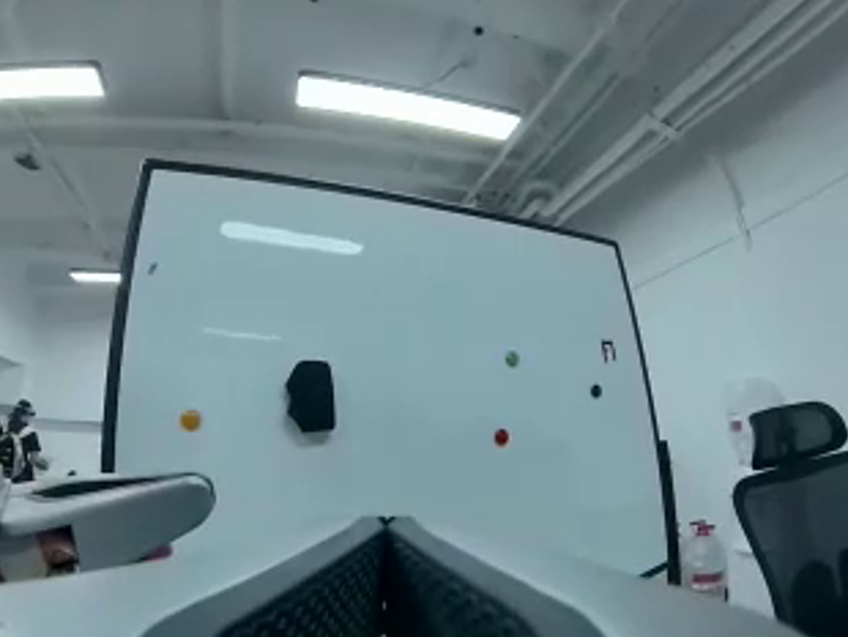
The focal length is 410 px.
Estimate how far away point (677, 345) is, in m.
2.565
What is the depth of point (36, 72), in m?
1.469
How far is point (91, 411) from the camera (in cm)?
435.5
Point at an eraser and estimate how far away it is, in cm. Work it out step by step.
Pixel: (307, 395)
Edges: (310, 359), (310, 436)
Span in the image = 436 - 359 = 77 px
Actual span ≈ 12.1 cm
Depth = focal length · actual span / span in the image = 410 · 12.1 / 77 = 64.4 cm
